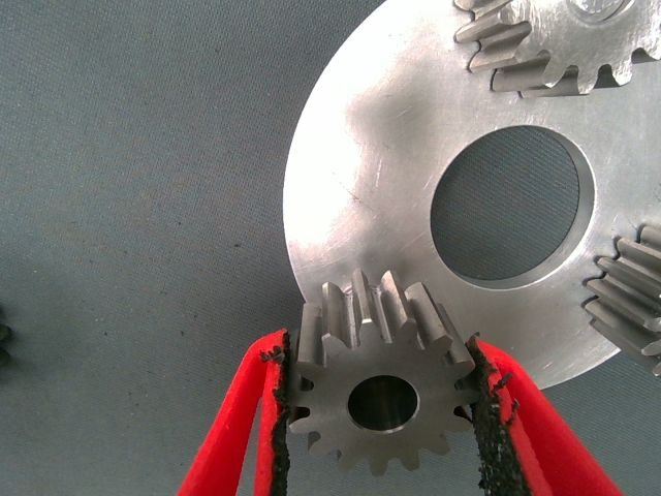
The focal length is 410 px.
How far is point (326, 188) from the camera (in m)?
0.115
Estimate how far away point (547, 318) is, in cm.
13.5
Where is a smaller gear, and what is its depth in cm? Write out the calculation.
Location: (377, 388)
Opposite edges: (380, 474), (389, 272)
Span in the image = √((389 − 380)² + (474 − 272)²) = 202 px
Real span ≈ 4.6 cm
Depth = focal length × real span / span in the image = 410 × 4.6 / 202 = 9.3 cm
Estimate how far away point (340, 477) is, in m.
0.162
